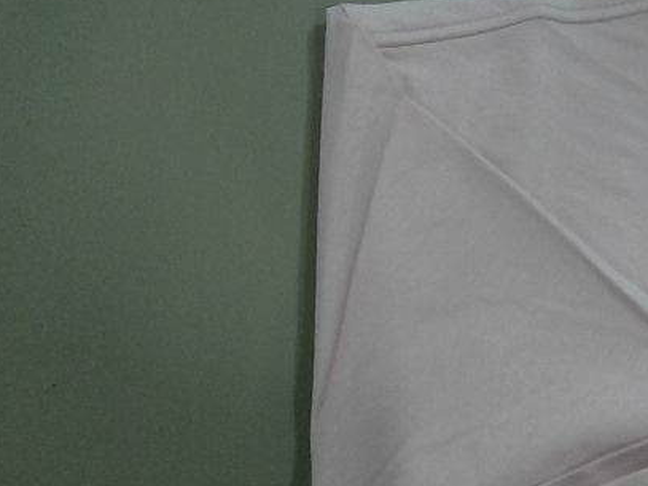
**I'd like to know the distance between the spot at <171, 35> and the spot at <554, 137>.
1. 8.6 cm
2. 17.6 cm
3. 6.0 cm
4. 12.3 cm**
4

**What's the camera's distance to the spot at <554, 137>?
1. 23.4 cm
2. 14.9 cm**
1

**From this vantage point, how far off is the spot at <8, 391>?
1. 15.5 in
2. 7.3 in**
2

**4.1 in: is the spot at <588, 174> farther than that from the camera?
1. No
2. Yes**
2

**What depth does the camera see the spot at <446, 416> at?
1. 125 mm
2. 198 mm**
2

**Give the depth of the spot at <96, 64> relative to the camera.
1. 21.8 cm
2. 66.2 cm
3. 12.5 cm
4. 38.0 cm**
1

